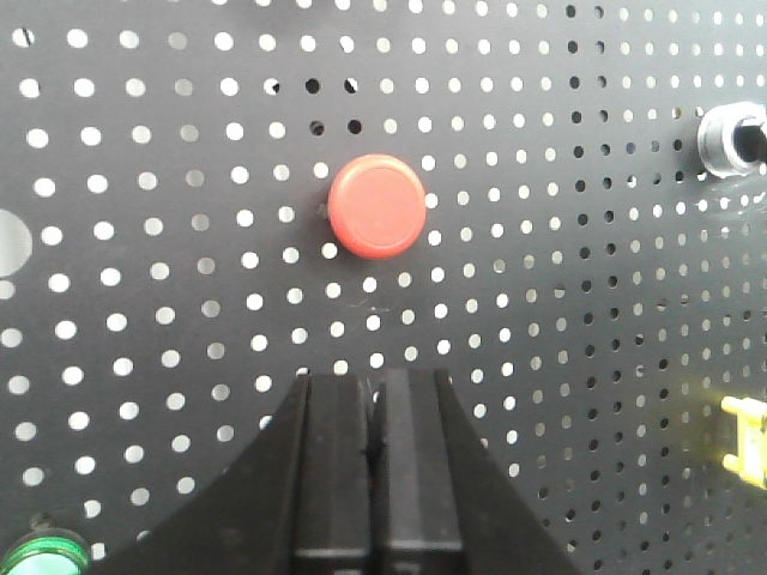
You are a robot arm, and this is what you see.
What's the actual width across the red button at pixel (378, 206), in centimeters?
roughly 3.8 cm
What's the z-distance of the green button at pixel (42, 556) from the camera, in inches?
About 7.9 in from the camera.
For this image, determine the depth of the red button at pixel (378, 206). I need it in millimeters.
Its depth is about 225 mm.
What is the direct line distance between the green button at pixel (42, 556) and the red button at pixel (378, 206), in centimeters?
I get 16.8 cm.
